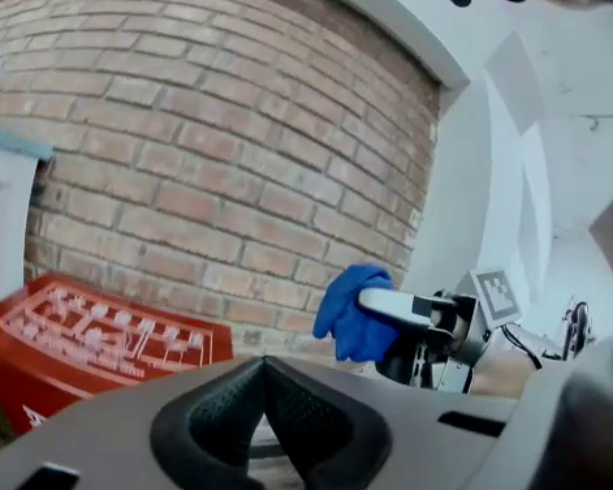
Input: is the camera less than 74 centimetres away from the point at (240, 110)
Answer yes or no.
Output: Yes.
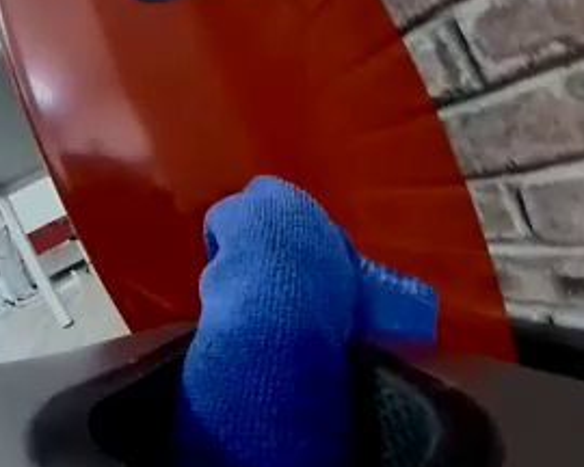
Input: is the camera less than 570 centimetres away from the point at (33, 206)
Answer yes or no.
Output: Yes.
